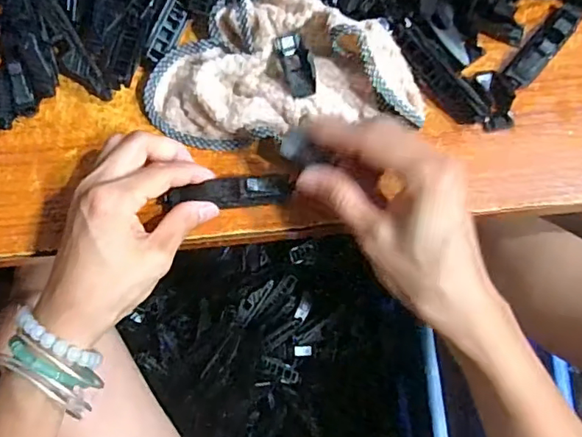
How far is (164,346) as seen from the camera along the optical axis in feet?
2.03

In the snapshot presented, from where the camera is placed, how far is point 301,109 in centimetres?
33.7

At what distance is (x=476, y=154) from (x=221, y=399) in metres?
0.39

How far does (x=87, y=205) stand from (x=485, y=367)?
0.713 feet

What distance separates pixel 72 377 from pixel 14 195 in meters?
0.13

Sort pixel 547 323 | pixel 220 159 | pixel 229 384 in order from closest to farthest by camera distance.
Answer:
1. pixel 220 159
2. pixel 547 323
3. pixel 229 384

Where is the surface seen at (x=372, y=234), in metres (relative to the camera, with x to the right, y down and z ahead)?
(0.041, 0.008, 0.278)

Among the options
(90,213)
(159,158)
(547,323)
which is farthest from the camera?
(547,323)

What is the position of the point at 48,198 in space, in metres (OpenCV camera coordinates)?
(-0.157, -0.013, 0.326)

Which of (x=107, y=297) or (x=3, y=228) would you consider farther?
(x=3, y=228)

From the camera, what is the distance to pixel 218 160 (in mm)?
343

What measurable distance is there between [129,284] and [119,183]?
55 mm

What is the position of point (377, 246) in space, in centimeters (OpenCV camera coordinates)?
(4.3, 1.4, 27.7)

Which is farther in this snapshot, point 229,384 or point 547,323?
point 229,384

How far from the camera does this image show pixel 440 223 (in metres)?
0.27

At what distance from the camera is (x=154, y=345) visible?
622 millimetres

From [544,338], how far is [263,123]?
283 mm

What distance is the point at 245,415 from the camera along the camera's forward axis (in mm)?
599

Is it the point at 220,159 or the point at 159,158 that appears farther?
the point at 220,159

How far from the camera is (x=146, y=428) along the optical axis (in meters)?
0.45

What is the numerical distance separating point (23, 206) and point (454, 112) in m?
0.29

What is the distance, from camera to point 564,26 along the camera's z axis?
370 millimetres

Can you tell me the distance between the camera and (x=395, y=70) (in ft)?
1.16
